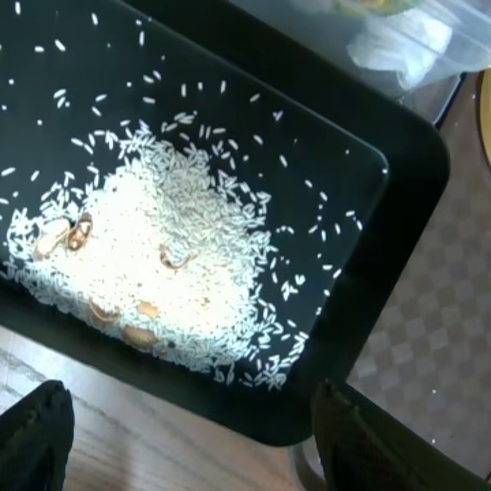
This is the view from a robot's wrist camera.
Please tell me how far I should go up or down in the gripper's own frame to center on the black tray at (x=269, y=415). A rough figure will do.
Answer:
According to the wrist camera, the black tray at (x=269, y=415) sits relative to the claw's center line at 13 cm down.
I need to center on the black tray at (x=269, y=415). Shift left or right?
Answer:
Relative to the end effector, the black tray at (x=269, y=415) falls on the right.
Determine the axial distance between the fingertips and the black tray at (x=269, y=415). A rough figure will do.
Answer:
The black tray at (x=269, y=415) lies ahead of the gripper tips, along the gripper axis, by 11 cm.
